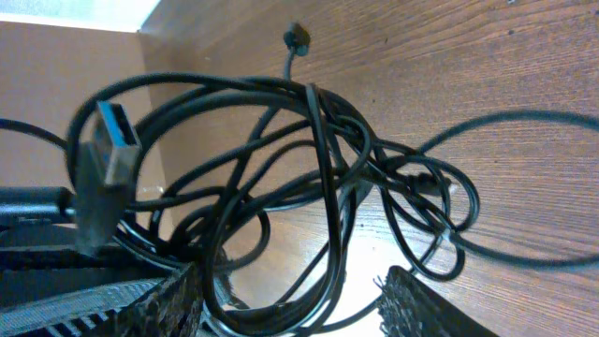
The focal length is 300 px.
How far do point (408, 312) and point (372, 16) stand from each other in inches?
10.11

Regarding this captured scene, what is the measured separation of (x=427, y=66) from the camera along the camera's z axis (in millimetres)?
237

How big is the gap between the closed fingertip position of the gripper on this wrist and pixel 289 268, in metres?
0.36

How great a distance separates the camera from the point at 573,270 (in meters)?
0.19

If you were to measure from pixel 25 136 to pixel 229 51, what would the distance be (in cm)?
55.6

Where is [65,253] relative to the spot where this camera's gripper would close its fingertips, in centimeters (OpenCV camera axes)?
(-7.6, -0.7, 0.5)

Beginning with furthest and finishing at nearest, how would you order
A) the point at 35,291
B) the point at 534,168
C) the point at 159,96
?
1. the point at 159,96
2. the point at 534,168
3. the point at 35,291

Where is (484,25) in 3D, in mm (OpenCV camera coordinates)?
(126, -96, 203)

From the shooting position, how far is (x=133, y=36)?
79.3 cm

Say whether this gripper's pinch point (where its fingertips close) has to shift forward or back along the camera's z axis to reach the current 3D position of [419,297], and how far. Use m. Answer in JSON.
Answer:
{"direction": "back", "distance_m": 0.024}

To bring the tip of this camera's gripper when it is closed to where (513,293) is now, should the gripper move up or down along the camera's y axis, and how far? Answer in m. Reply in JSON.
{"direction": "down", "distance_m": 0.057}

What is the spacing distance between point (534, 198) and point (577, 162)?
0.105ft

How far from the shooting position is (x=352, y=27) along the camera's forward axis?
283mm

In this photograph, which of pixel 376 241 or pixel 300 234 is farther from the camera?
pixel 300 234

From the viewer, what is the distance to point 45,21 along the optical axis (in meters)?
0.69

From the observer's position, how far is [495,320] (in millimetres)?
232

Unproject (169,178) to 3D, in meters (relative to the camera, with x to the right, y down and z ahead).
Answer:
(-0.336, 0.028, 0.803)

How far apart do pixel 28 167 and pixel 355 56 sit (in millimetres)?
767

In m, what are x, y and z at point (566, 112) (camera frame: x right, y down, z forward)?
(0.161, -0.033, 0.179)

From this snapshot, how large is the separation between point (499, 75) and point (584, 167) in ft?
0.24

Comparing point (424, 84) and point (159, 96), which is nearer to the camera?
point (424, 84)

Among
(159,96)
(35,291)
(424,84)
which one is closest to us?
(35,291)

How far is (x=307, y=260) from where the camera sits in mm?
403

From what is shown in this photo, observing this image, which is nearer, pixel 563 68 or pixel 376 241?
pixel 563 68

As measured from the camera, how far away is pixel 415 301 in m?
0.07

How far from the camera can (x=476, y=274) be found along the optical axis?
236 mm

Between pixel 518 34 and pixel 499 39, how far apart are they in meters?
0.01
